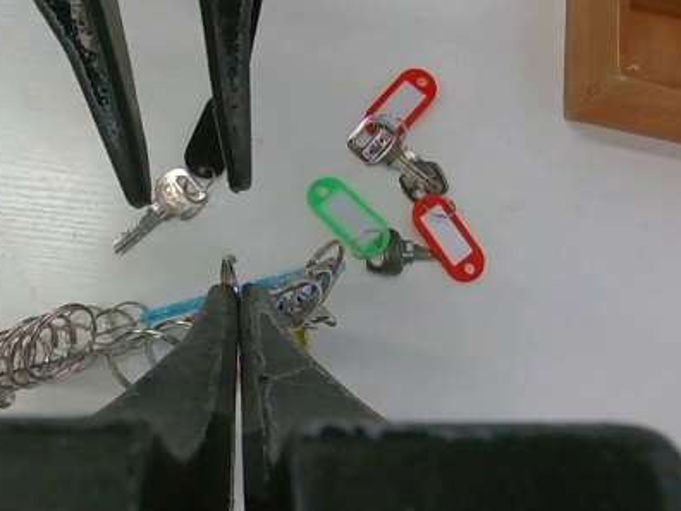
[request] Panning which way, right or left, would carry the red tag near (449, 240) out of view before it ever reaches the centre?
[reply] left
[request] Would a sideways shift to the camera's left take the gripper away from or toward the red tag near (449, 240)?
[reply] away from
